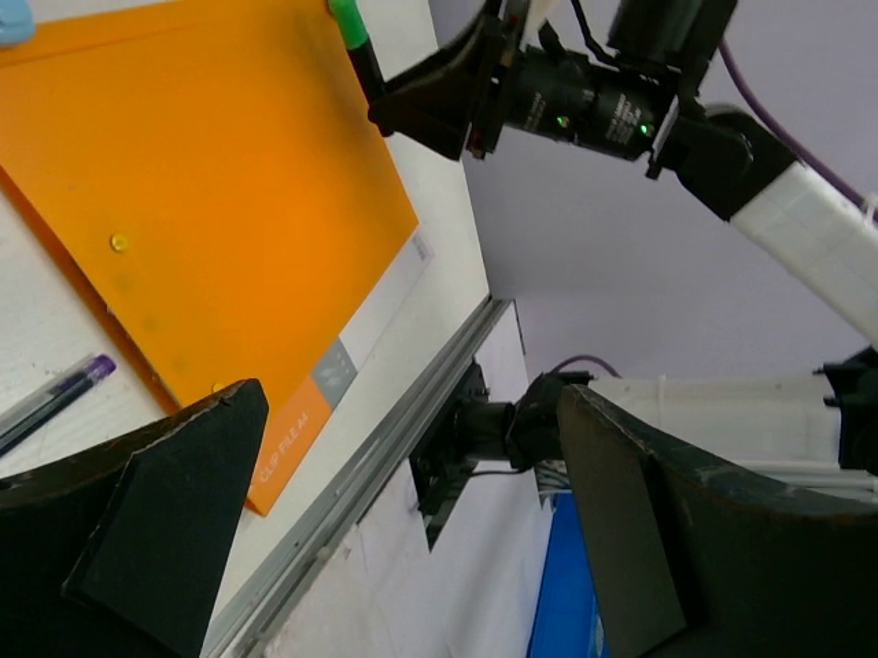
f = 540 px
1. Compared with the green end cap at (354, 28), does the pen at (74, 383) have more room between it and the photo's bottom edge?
no
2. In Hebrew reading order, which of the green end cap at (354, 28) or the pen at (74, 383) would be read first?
the green end cap
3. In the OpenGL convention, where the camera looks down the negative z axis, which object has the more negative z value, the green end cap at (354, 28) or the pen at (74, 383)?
the green end cap
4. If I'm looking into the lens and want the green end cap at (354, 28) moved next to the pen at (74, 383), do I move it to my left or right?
right
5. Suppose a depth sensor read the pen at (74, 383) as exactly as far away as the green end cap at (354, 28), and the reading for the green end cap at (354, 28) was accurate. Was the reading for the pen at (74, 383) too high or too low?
too high
